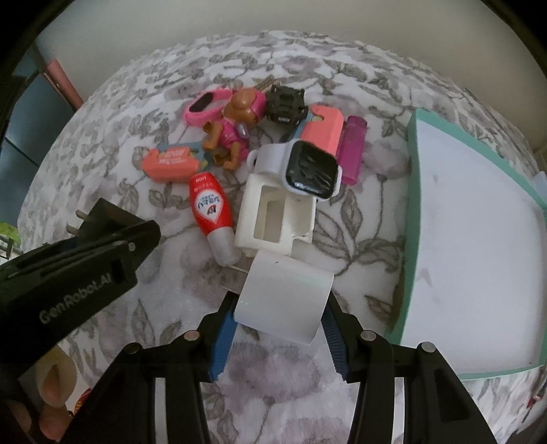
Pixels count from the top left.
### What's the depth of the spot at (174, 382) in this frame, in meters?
0.049 m

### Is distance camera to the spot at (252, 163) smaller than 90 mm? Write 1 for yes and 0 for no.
0

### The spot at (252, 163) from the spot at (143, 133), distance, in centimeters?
20.0 cm

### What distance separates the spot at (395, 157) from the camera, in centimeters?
16.5 cm

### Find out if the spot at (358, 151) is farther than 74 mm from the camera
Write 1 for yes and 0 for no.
1

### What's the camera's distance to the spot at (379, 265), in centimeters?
14.0 cm

